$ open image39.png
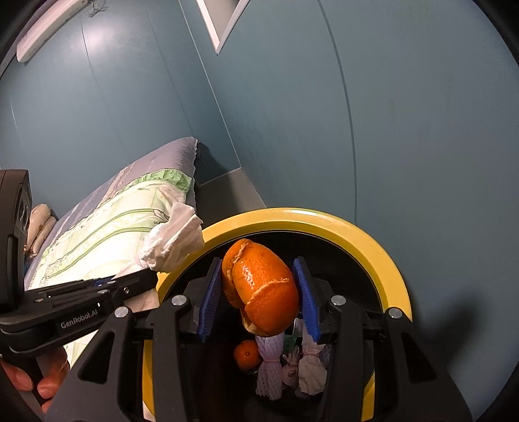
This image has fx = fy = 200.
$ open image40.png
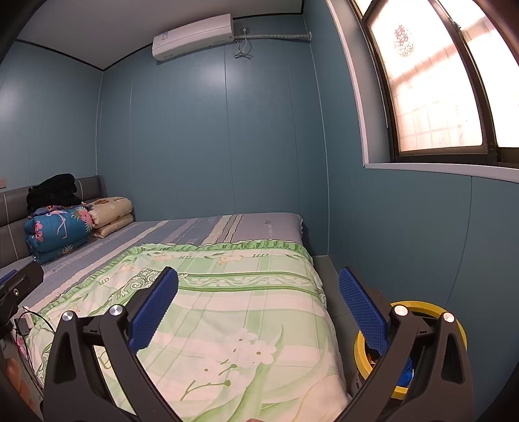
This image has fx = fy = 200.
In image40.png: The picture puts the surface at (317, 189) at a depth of 171 cm.
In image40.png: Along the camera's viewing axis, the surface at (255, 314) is 47 cm out.
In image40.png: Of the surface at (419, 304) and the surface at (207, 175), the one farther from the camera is the surface at (207, 175).
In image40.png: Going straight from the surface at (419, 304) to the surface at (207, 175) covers 179 cm.
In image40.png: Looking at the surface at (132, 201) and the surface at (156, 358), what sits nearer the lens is the surface at (156, 358).
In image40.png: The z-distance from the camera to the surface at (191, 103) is 166 cm.
